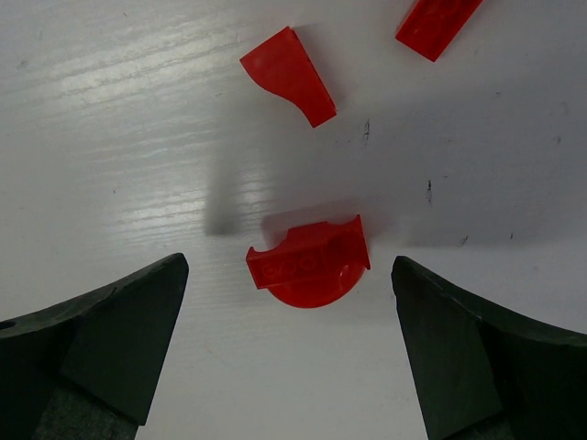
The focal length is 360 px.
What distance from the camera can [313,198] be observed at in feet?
0.50

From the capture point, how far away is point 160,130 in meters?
0.14

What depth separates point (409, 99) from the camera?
0.13m

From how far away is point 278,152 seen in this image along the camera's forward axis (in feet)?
0.47

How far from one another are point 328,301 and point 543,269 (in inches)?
3.86

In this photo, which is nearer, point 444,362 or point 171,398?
point 444,362

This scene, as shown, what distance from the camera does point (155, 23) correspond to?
0.410 ft

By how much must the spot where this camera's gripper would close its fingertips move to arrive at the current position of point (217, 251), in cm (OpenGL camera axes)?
(-3.3, 0.3, -1.8)

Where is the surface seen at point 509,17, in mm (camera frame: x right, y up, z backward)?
(69, 66, -118)

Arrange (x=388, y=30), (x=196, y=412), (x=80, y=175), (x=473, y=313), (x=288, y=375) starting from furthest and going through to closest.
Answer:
1. (x=196, y=412)
2. (x=288, y=375)
3. (x=80, y=175)
4. (x=388, y=30)
5. (x=473, y=313)

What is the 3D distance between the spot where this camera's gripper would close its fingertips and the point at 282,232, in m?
0.02

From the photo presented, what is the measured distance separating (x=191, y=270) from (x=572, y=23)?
0.18 m

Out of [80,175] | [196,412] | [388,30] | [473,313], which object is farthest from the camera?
[196,412]

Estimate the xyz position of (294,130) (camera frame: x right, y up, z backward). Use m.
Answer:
(-0.002, 0.034, -0.139)

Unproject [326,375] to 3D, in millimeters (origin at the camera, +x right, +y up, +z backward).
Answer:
(14, -88, -200)

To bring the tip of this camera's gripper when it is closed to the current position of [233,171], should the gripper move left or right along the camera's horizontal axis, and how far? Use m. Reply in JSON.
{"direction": "left", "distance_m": 0.022}

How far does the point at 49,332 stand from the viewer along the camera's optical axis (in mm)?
71

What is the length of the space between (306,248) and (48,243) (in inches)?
4.96

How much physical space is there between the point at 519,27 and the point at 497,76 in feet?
0.05

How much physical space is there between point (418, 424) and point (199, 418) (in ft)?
0.44

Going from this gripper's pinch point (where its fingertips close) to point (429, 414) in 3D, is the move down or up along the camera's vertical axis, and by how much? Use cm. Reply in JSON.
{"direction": "down", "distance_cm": 4.0}

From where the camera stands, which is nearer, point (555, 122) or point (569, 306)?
point (555, 122)

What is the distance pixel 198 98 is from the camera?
136 mm

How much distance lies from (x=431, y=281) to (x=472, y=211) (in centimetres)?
5.6

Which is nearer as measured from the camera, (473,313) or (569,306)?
(473,313)

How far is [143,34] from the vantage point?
4.98 inches

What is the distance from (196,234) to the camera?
0.535ft
